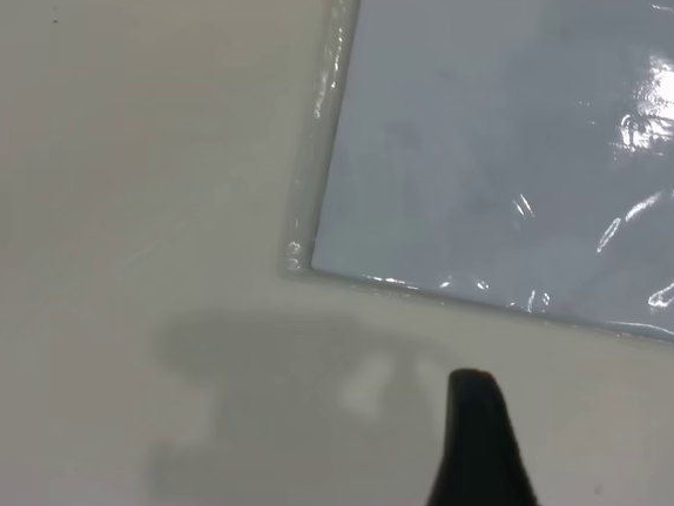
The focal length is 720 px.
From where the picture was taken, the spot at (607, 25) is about 15.0 inches away.
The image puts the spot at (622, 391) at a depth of 14.1 inches.
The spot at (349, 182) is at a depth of 14.3 inches.
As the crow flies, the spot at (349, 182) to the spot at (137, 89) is 4.5 inches.
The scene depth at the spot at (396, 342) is 14.0 inches.
